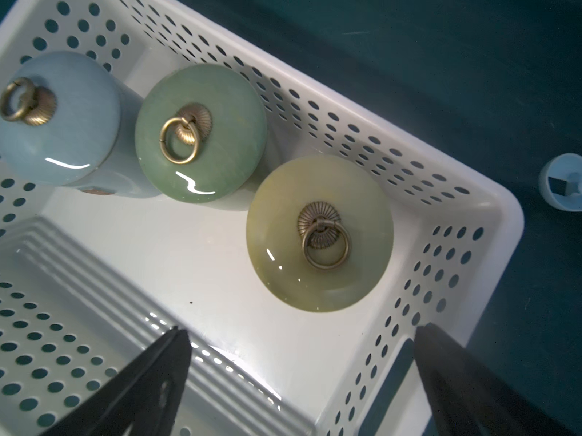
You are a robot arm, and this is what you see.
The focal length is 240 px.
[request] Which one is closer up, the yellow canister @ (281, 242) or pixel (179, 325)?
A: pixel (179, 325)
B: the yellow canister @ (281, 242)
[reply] B
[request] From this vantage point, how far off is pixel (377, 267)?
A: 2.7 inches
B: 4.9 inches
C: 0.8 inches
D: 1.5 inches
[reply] B
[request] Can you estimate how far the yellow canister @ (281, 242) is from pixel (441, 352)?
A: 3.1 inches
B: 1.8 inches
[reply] A
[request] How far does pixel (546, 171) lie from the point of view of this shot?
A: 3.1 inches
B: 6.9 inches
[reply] B
